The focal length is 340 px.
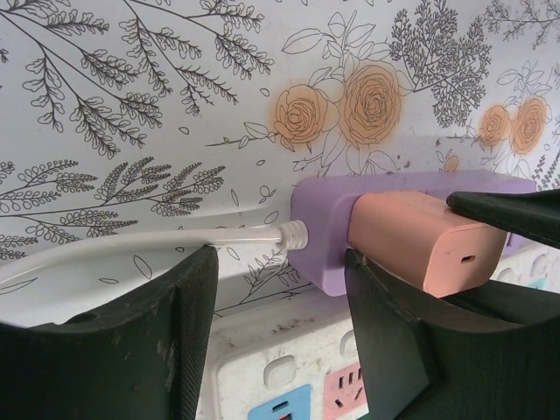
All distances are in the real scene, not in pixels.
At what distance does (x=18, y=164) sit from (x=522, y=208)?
168mm

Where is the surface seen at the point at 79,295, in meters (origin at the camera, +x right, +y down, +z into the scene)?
(-0.078, 0.033, 0.134)

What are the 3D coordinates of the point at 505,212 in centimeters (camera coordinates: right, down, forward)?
(7.6, 0.0, 11.3)

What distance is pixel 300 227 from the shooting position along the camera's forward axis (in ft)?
0.52

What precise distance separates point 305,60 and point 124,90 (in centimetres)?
7.6

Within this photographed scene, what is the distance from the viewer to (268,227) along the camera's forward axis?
165mm

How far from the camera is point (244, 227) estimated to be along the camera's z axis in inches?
6.26

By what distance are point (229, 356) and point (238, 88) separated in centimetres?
10.9

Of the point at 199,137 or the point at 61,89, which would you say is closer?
the point at 61,89

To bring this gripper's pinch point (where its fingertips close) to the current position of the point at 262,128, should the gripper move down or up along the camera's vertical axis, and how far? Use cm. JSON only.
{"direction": "up", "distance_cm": 5.5}

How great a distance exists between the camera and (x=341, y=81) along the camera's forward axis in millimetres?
160

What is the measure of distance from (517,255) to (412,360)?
0.678 ft

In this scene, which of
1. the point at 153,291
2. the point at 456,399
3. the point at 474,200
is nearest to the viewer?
the point at 456,399

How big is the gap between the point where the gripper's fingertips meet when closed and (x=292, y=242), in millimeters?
12

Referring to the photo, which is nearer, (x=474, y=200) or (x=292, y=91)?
(x=474, y=200)

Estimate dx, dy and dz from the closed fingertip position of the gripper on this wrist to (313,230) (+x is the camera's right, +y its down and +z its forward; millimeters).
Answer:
(15, -10, 4)

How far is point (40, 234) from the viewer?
0.12 m

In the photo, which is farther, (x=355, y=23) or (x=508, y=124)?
(x=508, y=124)

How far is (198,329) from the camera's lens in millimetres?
117

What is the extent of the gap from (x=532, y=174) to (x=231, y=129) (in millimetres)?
247

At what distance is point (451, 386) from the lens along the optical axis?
2.25 inches

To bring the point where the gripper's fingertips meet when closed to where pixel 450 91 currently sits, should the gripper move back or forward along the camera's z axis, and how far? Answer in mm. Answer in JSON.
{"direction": "forward", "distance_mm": 45}

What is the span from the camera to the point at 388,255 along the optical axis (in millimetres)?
128

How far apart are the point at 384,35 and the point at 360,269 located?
11.8 centimetres

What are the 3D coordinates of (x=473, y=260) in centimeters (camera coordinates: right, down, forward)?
(7.1, 1.8, 12.2)

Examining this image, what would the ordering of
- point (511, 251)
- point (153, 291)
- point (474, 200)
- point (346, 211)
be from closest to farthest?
point (153, 291)
point (474, 200)
point (346, 211)
point (511, 251)

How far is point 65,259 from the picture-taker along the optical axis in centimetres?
12.8
